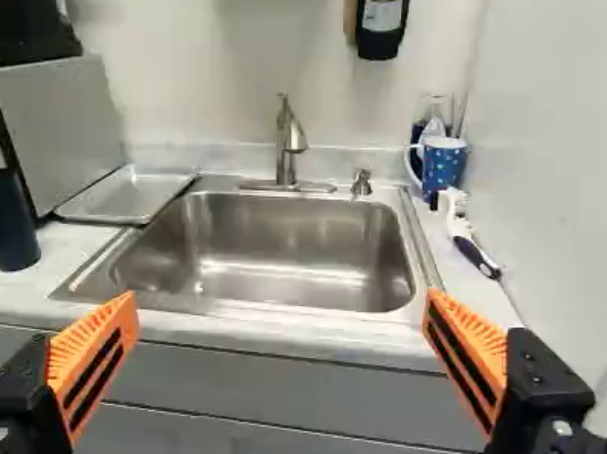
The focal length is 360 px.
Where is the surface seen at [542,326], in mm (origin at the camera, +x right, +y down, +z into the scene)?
(304, 128, 487)

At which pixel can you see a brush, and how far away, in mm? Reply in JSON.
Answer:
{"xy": [468, 236], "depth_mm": 716}

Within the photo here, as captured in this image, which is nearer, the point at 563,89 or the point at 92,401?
the point at 92,401

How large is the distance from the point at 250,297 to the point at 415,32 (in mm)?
722

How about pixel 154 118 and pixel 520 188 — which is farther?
pixel 154 118

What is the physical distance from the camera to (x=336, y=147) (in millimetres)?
962

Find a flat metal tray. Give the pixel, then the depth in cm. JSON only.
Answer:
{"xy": [127, 195], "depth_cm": 88.4}

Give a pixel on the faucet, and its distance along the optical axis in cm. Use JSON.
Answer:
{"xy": [292, 140], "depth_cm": 70.3}

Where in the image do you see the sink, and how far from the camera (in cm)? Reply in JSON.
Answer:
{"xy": [260, 252], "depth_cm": 95.1}

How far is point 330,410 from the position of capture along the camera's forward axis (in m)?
0.56

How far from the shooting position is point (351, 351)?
1.645 ft

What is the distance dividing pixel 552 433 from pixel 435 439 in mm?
538

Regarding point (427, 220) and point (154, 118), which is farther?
point (154, 118)

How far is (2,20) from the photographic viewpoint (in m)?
0.64

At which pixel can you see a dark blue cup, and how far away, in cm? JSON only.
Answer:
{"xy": [2, 218], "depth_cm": 54.6}

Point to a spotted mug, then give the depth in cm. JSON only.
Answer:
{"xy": [441, 165], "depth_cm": 80.8}

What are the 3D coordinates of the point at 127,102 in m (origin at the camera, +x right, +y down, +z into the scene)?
(-0.494, -0.348, 0.964)

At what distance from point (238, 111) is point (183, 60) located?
0.19 metres

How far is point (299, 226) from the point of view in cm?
91.4

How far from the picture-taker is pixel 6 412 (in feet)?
0.32

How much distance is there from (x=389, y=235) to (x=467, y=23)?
1.623ft

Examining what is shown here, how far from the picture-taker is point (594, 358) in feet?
1.28

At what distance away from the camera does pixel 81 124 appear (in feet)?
2.64
